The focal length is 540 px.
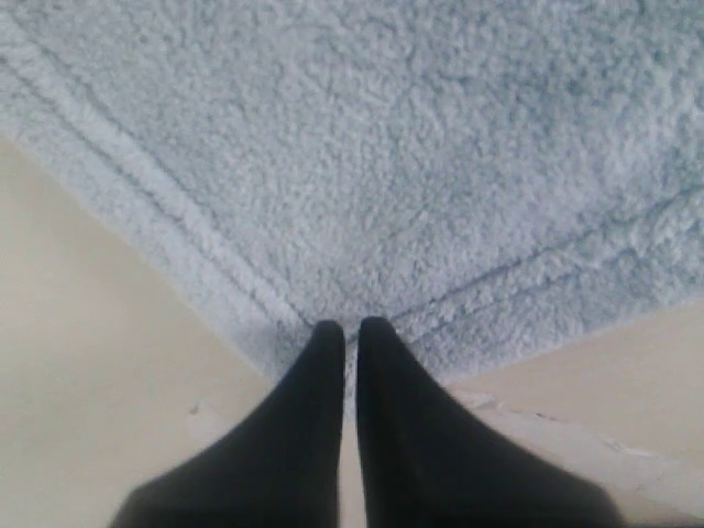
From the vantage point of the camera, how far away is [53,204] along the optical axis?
5.06 inches

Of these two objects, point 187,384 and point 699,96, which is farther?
point 187,384

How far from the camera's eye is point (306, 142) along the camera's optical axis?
4.12 inches

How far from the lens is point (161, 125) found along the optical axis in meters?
0.108

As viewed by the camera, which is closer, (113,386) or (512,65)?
(512,65)

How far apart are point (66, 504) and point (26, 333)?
0.355 feet

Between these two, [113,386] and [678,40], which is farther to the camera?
[113,386]

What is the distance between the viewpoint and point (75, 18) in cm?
9.9

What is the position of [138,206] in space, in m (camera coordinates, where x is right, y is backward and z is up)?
(-0.046, -0.119, 0.007)

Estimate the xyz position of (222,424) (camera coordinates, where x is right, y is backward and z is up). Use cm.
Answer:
(-4.0, -17.2, -5.8)

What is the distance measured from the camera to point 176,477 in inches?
2.32

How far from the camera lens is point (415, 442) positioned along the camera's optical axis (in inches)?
2.69

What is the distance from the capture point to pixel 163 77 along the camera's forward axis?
4.01 inches

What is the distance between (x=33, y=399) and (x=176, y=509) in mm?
164

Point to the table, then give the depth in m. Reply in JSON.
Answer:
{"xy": [89, 364], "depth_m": 0.165}

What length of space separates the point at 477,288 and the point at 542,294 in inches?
0.51

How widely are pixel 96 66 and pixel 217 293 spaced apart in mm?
55

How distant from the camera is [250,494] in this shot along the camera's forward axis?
0.054 metres

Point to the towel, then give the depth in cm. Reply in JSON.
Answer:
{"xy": [385, 165], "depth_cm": 10.4}
